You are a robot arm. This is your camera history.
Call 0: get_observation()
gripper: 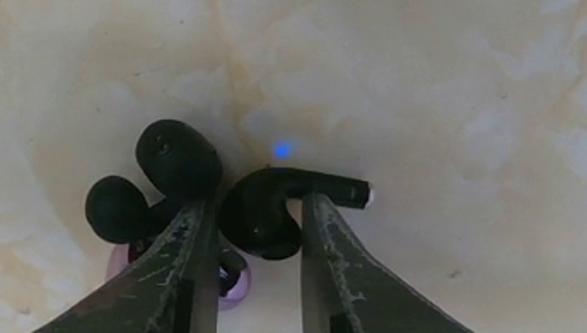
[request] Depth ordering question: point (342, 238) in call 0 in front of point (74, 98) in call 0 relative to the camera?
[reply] yep
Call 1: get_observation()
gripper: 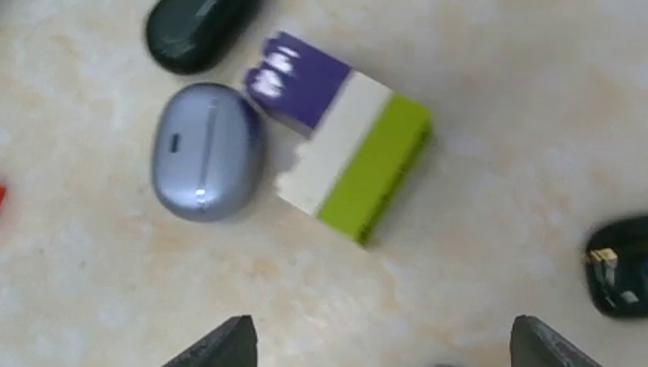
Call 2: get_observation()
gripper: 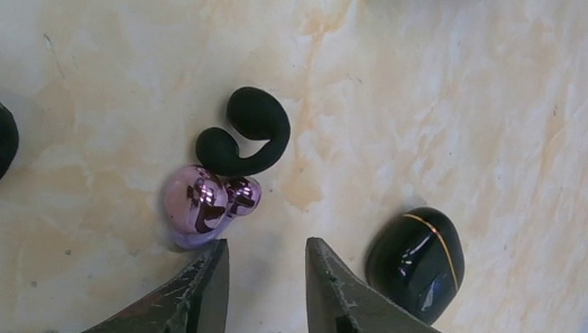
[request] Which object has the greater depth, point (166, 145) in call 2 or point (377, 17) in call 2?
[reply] point (377, 17) in call 2
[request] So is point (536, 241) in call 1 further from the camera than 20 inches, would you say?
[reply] nope
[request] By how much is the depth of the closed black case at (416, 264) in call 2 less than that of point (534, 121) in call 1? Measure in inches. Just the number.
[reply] 4.5
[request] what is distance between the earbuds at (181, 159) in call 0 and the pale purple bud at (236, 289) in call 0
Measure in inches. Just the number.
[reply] 1.4
